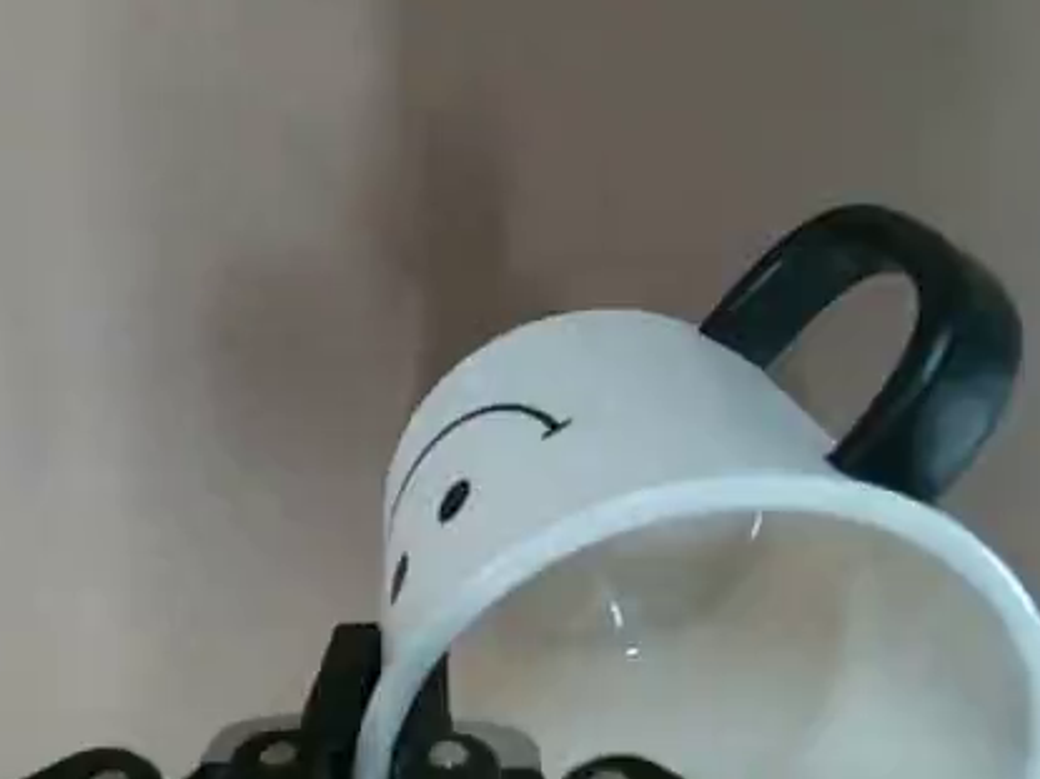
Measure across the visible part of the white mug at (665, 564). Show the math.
Actual size: about 8.2 cm
Opposite edges: (386, 556), (1014, 575)
Size in pixels = sqrt((1014 - 386)^2 + (575 - 556)^2) = 628 px
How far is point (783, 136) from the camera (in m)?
0.220
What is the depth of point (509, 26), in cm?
21.1
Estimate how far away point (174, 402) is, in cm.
22.5
